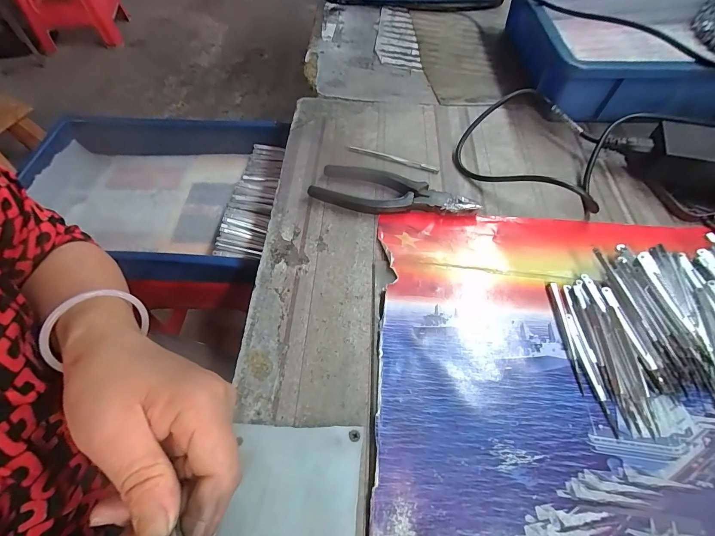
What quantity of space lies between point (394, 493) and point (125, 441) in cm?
16.0

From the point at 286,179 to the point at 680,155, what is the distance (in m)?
0.393

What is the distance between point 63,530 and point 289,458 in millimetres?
176

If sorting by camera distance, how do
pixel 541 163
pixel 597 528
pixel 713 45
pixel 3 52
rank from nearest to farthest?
pixel 597 528 → pixel 541 163 → pixel 713 45 → pixel 3 52

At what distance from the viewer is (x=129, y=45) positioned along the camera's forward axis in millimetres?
1637

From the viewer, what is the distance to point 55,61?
1.497 m

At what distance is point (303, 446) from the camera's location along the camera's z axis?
228 mm

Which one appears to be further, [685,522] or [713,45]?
[713,45]

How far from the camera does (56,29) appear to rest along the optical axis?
58.98 inches

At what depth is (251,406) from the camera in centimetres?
24.9

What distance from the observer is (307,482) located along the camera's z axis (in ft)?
0.717

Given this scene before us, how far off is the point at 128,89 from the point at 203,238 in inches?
57.34

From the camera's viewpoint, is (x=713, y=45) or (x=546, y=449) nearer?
(x=546, y=449)

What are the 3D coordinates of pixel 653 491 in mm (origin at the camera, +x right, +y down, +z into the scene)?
(197, 149, 228)

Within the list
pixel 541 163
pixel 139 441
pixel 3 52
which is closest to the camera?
pixel 139 441

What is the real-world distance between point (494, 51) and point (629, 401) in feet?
1.592

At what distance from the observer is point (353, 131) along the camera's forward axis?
0.411 m

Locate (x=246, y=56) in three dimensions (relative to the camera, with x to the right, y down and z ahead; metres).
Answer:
(-0.496, -0.947, 1.540)

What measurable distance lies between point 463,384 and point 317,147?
0.292 m

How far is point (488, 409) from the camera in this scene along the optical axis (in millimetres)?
253

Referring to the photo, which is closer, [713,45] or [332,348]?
[332,348]

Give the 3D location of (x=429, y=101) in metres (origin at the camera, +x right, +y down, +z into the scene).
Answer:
(0.093, -0.215, 0.444)

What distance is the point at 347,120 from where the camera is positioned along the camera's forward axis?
423 millimetres
